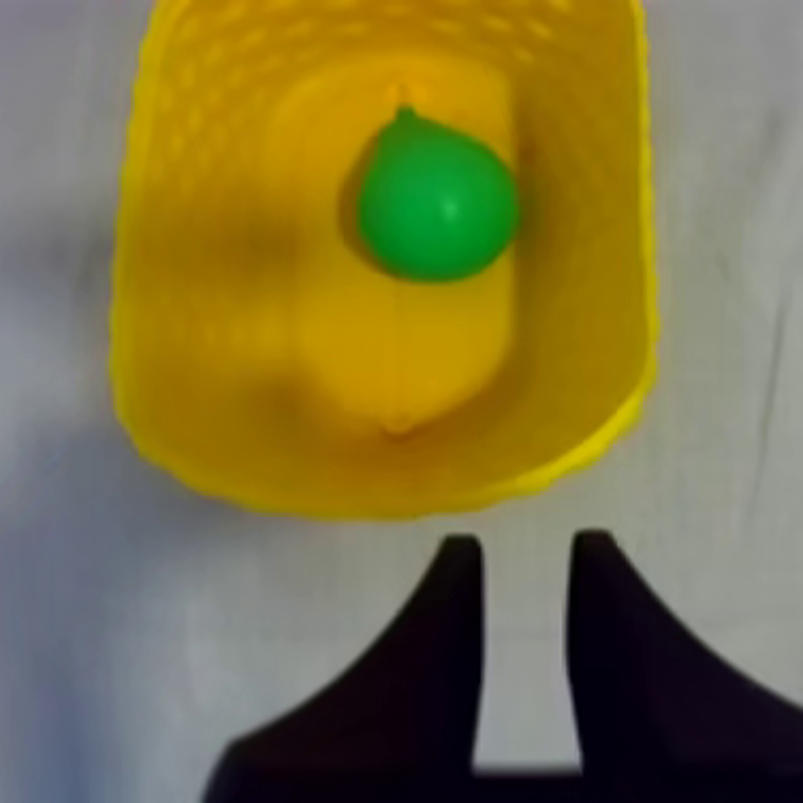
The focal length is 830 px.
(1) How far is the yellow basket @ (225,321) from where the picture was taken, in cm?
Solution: 34 centimetres
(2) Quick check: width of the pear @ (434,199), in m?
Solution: 0.07 metres
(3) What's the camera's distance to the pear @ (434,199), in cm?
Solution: 32 centimetres
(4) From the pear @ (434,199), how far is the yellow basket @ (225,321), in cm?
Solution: 10 centimetres
